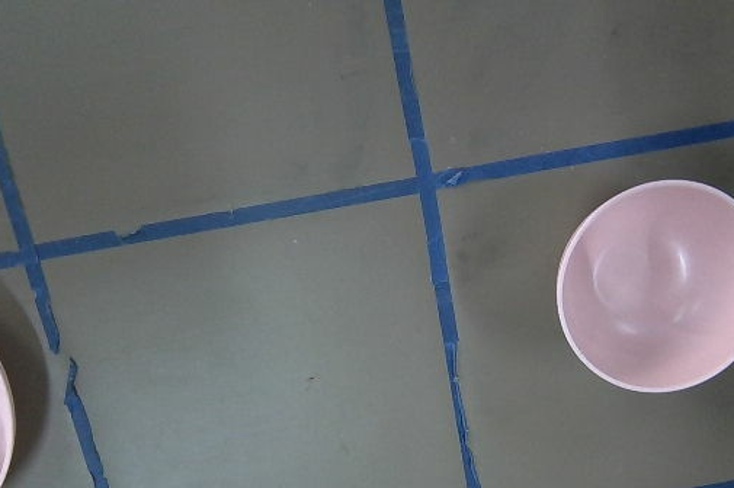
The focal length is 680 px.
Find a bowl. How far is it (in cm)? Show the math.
Position in the image: (664, 286)
Edges: (664, 180), (664, 391)
Span in pixels = 391 - 180 = 211 px
Actual span ~ 12.0 cm
Depth = focal length * actual span / span in pixels = 680 * 12.0 / 211 = 38.7 cm
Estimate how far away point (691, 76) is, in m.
0.40
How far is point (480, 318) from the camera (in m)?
0.43
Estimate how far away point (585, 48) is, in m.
0.39
